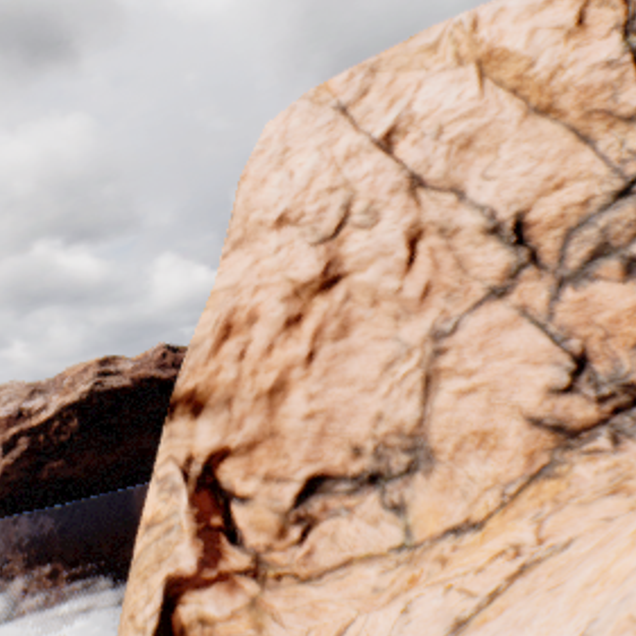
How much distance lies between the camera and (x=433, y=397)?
34.5 meters

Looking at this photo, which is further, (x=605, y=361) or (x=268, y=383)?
(x=268, y=383)

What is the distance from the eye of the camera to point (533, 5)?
3515 centimetres

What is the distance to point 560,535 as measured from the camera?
26.5 meters

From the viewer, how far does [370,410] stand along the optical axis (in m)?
36.3

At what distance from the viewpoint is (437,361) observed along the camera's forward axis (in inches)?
1379

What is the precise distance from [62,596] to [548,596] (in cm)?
3796

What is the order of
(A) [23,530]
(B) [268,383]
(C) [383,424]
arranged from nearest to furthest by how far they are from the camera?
(C) [383,424] → (B) [268,383] → (A) [23,530]

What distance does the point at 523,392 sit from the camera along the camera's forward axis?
32.3 meters

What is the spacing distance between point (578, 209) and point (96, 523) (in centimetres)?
5399

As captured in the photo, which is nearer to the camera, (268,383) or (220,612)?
(220,612)

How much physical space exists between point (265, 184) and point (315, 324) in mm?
10190

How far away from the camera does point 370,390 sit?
36583mm

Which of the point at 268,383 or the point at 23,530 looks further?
the point at 23,530

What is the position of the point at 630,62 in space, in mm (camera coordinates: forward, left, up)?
(32043, -12592, 10840)

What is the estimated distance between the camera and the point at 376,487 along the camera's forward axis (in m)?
35.2

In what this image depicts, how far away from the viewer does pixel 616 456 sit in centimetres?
2954

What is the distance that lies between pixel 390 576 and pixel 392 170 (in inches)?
780

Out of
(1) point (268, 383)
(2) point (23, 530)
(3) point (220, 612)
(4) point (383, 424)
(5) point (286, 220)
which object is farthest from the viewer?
(2) point (23, 530)

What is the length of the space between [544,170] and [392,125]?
9.64m

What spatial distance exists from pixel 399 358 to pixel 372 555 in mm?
8660

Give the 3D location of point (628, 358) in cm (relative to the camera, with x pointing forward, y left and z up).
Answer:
(3128, -1139, -121)

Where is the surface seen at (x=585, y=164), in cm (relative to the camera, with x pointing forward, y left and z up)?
(3338, -1106, 687)
